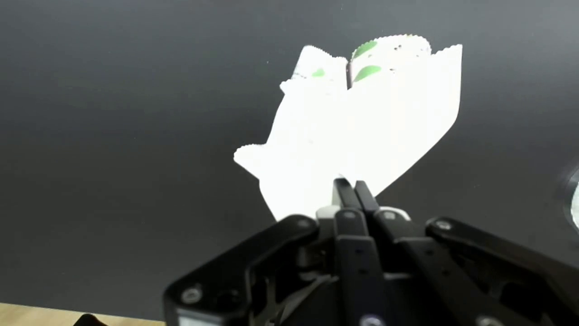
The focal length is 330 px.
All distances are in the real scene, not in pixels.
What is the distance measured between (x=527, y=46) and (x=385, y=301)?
565 millimetres

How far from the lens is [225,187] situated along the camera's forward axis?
54.1cm

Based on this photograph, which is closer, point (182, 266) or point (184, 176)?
point (184, 176)

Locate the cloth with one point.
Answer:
(335,136)

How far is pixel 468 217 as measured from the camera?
1.828 feet

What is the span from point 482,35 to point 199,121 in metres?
0.440

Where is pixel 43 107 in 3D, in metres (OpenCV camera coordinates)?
(-0.380, -0.087, 0.509)

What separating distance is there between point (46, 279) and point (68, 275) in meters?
0.041

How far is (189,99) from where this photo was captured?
1.659 ft

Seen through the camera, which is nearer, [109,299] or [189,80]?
[189,80]

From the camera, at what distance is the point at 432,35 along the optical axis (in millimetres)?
485

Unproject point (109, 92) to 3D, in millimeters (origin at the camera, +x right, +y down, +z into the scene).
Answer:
(-275, -110, 503)

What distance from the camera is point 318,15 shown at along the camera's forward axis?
47.7 centimetres

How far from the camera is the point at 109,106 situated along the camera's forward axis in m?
0.508

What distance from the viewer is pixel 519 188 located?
1.788 ft

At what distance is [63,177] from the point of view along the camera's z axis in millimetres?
538

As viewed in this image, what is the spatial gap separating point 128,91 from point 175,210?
0.659 ft

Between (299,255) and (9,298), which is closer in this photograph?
(299,255)
